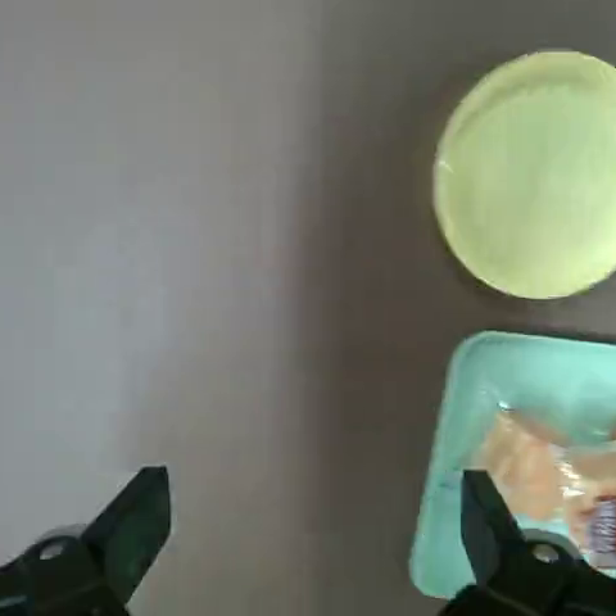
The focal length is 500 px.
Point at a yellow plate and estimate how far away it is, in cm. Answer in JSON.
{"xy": [549, 170], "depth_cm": 39.4}
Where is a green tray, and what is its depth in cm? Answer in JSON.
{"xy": [583, 385], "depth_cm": 44.6}
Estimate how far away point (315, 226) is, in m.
0.388
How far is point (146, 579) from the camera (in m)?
0.444
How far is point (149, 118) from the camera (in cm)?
35.6
